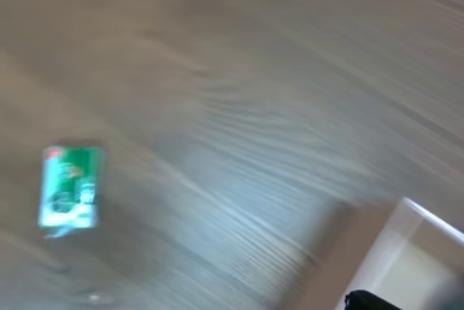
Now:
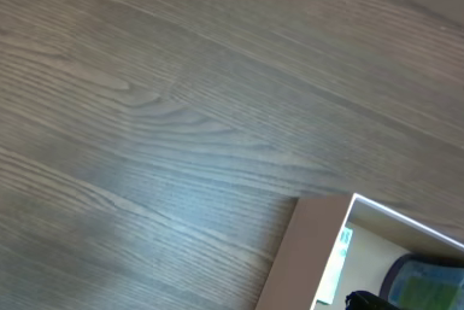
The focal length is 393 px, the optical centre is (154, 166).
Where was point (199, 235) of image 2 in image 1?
[246, 221]
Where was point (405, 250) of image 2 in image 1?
[455, 274]
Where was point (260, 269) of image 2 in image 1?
[300, 265]
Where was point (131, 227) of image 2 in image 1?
[184, 201]
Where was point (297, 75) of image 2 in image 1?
[371, 83]
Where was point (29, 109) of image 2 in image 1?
[109, 77]
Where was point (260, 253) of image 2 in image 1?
[303, 250]
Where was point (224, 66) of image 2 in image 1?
[299, 65]
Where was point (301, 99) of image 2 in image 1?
[372, 108]
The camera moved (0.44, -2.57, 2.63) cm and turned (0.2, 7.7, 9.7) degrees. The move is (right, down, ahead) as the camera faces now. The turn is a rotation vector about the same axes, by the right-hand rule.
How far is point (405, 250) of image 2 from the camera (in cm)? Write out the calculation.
Same point in image 1: (455, 274)
Lens distortion: too large to triangulate
Depth by eye ≈ 46.4 cm
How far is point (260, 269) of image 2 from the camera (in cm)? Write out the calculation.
Same point in image 1: (300, 265)
Lens distortion: small
Corrected for the turn = (300, 265) rotated by (-0.2, -7.7, -9.7) degrees = (257, 242)
Disparity in y = 242 − 269 = -27 px
Pixels from centre = 242 − 166 = 76 px
Depth = (focal length × move down − pixels from centre × move ahead) ÷ disparity = (393 × (-2.57) − 76 × 2.63) ÷ (-27) = (-1010.01 − 199.88) ÷ (-27) = -1209.89 ÷ (-27) = 44.8 cm
